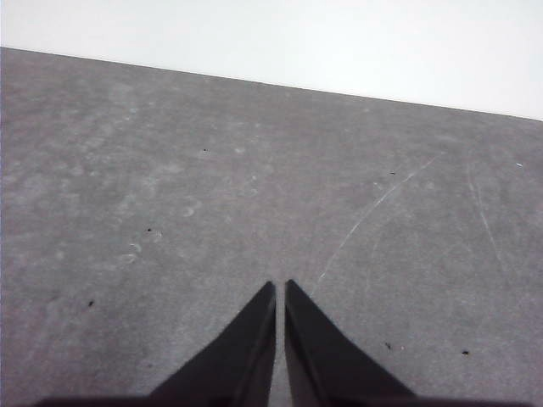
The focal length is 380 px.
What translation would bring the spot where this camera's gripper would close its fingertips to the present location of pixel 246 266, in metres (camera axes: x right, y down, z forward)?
(-0.026, 0.020, 0.172)

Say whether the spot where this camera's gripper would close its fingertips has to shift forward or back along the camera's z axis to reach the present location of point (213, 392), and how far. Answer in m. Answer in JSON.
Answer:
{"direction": "back", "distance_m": 0.056}

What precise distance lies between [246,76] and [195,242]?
44.4cm

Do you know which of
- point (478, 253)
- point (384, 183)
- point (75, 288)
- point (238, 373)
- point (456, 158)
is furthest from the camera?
point (456, 158)

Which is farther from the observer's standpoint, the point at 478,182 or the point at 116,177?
the point at 478,182

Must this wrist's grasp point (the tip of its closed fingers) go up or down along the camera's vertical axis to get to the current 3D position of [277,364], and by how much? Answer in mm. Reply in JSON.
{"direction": "down", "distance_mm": 67}

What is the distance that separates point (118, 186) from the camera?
1.182 ft

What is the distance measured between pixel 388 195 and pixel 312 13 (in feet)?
1.179

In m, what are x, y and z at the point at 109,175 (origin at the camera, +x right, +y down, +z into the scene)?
(-0.164, -0.026, 0.373)

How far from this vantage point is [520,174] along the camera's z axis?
50.3 centimetres

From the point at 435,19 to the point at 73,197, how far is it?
0.580 meters

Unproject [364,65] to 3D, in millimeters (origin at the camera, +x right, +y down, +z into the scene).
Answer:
(146, -233, 653)

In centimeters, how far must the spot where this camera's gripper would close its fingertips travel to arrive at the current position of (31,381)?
16.7

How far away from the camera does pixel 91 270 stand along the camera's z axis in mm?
272

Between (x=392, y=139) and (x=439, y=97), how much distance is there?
20.5 centimetres

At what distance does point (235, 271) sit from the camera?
0.948 feet

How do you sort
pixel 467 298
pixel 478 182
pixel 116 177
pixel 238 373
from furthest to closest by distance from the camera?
1. pixel 478 182
2. pixel 116 177
3. pixel 467 298
4. pixel 238 373

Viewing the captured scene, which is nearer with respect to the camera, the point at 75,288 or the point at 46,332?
the point at 46,332

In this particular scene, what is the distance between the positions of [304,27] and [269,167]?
31.5 centimetres

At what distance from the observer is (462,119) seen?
25.63 inches

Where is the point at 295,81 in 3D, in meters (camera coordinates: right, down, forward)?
(0.031, -0.212, 0.674)

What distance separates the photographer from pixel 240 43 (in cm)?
64.2

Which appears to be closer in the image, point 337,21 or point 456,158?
point 456,158

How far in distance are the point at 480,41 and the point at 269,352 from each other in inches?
26.94

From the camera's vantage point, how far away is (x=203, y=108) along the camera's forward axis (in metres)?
0.550

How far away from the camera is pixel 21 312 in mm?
236

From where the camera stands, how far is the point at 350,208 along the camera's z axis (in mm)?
384
